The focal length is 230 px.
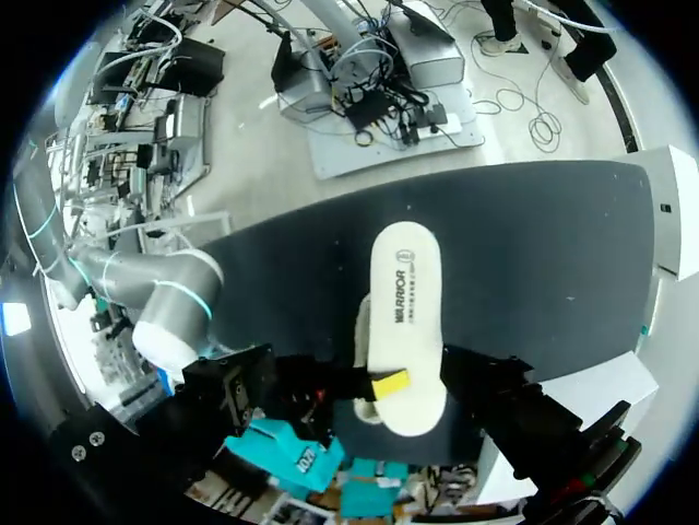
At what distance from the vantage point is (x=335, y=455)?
0.482 meters

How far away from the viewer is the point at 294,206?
120.1 cm

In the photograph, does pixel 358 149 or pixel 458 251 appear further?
pixel 358 149

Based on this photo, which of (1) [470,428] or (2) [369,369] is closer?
(2) [369,369]

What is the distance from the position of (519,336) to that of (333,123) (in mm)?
1085

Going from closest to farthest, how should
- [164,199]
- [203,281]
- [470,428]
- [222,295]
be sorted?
1. [203,281]
2. [470,428]
3. [222,295]
4. [164,199]

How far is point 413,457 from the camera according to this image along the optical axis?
44.4 centimetres

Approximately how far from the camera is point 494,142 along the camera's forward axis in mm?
790

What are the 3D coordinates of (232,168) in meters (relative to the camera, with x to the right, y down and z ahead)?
(-0.842, -0.677, 1.301)

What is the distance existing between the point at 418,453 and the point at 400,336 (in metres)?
0.471

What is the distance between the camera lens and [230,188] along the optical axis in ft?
4.399

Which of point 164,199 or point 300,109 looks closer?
point 300,109

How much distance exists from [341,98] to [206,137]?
4.242 ft

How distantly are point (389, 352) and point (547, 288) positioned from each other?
0.868ft

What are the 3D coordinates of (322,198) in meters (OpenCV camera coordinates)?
(-0.170, -0.357, 1.132)

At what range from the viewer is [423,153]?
851 mm

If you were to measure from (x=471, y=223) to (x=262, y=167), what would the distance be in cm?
129.1

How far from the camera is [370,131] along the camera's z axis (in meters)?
0.890

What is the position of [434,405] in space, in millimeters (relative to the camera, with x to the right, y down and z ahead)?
(87, 152, 215)

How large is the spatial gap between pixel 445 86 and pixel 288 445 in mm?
1320

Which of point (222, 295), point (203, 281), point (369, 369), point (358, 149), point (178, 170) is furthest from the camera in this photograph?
point (178, 170)

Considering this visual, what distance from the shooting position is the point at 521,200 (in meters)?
0.249

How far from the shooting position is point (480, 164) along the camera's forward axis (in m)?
0.843
